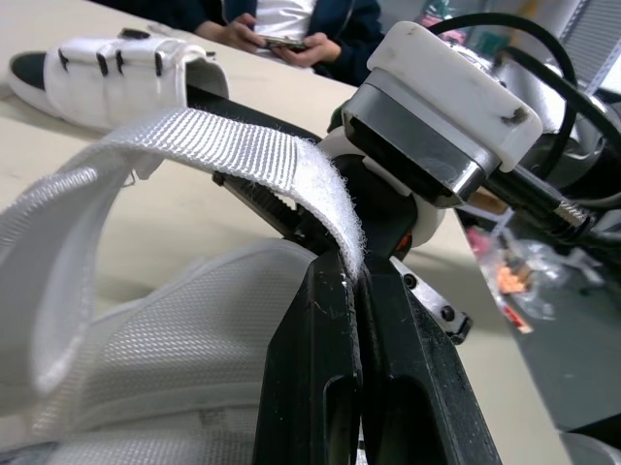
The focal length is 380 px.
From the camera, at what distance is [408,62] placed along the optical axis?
94 mm

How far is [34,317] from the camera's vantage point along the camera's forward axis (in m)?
0.090

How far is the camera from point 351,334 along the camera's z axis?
62 mm

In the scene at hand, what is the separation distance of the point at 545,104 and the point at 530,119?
0.424 ft

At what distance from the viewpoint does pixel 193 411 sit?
96 mm

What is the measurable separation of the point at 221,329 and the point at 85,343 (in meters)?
0.040

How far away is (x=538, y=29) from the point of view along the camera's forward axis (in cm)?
16.5

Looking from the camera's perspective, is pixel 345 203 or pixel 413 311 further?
pixel 345 203

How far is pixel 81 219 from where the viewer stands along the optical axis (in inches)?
3.41

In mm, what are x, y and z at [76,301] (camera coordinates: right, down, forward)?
(-63, 19, 101)

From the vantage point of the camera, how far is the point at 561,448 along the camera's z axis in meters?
0.194

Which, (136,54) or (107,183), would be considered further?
(136,54)

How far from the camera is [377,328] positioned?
0.064 m

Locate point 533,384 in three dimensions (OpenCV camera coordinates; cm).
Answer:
(13.1, 9.0, 22.4)

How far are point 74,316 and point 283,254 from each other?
5.9cm

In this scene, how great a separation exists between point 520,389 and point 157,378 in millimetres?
206

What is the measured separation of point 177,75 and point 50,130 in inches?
4.17

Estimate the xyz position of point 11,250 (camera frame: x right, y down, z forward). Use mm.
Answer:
(-59, 3, 74)

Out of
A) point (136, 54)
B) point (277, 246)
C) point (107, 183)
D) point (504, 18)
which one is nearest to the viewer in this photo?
point (107, 183)

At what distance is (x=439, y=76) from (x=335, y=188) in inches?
1.48

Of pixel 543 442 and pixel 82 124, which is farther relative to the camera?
pixel 82 124

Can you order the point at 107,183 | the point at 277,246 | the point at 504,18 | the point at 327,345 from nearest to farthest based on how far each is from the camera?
the point at 327,345 → the point at 107,183 → the point at 277,246 → the point at 504,18

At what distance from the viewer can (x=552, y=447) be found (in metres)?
0.193
